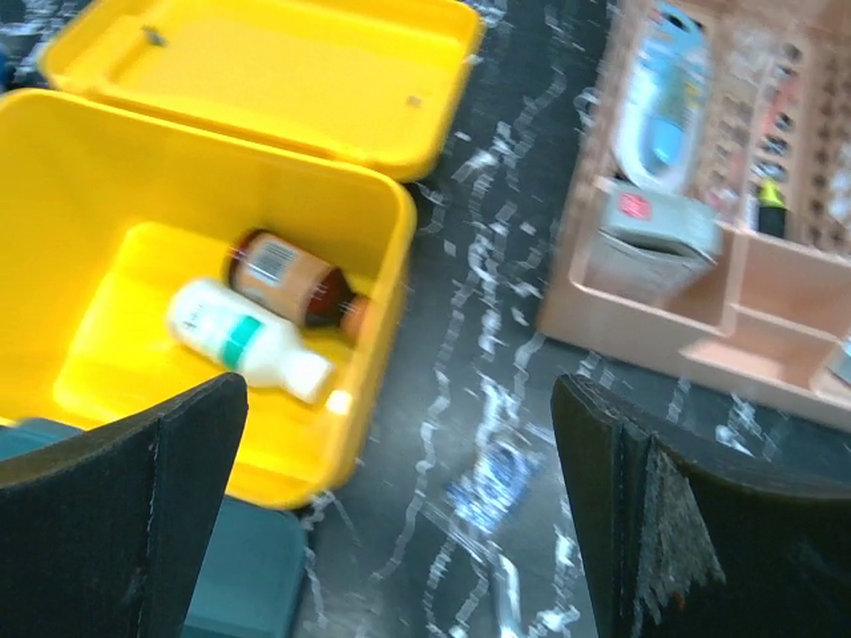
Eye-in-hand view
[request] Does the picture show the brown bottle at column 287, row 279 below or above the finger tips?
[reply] Above
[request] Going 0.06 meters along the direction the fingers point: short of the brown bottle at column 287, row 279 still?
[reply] Yes
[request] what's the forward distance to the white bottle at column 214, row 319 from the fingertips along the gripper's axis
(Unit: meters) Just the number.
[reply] 0.116
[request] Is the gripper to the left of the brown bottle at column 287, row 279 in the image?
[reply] No
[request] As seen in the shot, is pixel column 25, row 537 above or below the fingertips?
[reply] Below
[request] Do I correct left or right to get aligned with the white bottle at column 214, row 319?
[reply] left
